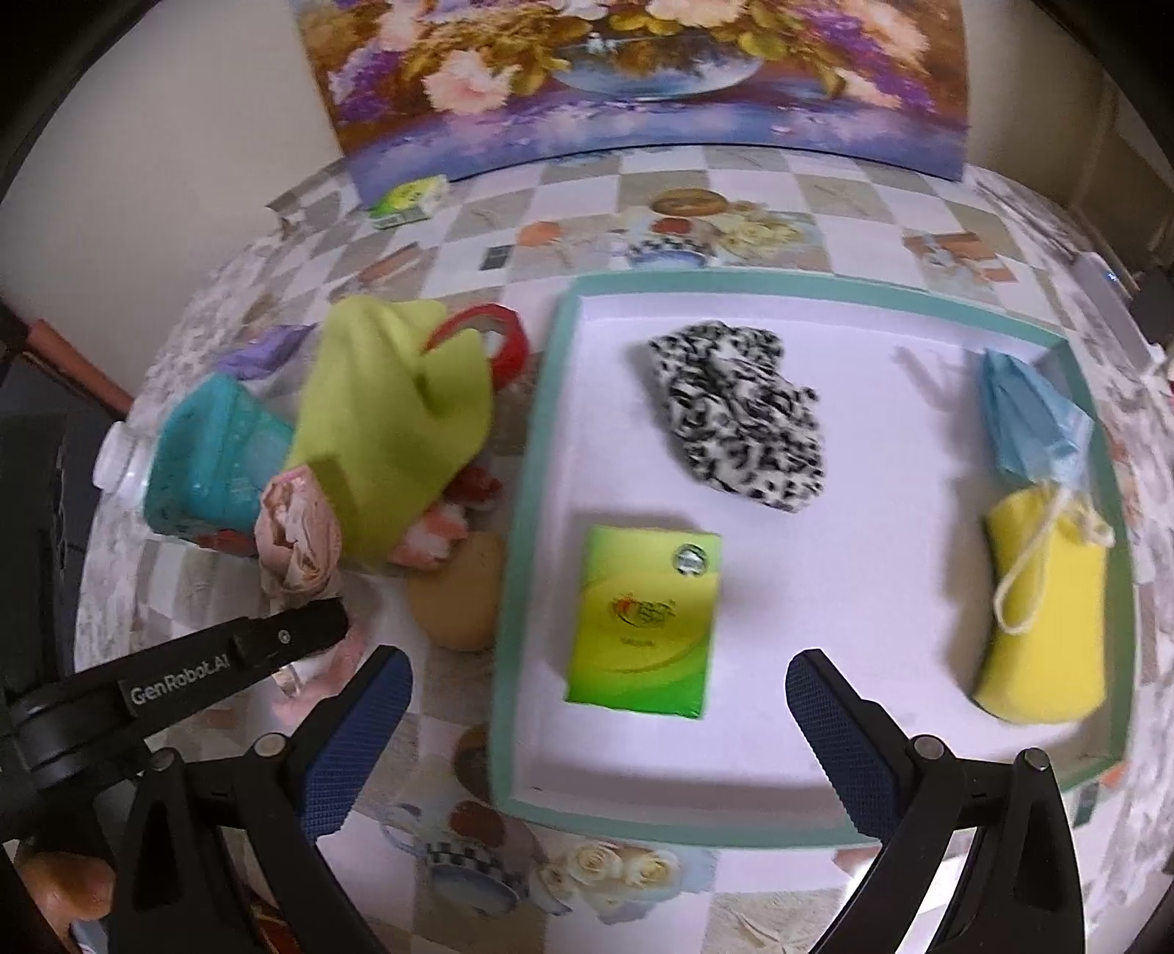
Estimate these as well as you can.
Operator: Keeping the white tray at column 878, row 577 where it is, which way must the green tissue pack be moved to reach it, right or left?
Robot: right
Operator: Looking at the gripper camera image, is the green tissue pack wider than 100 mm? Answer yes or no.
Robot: No.
